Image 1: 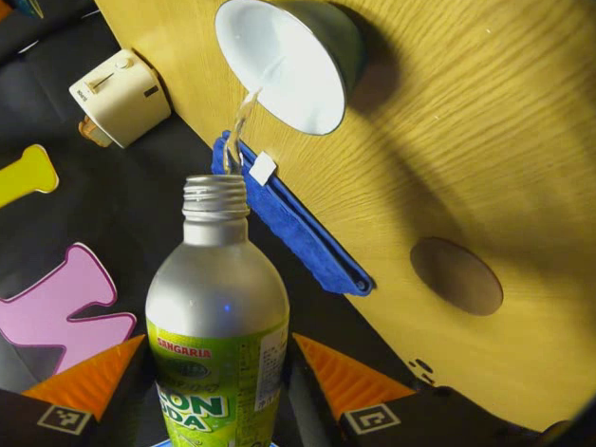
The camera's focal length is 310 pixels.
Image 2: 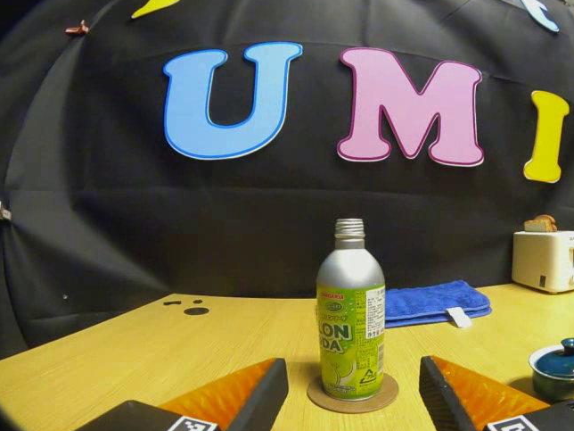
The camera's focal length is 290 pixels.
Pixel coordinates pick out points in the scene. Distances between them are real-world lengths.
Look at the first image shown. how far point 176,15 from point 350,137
about 225 mm

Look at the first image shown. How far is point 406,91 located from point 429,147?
about 34 mm

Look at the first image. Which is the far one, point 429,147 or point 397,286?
point 397,286

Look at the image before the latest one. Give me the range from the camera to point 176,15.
about 220 mm

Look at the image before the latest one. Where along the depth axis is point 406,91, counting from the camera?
about 119 mm

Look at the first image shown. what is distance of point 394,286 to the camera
about 334 mm

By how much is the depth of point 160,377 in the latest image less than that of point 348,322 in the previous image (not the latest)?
334 mm

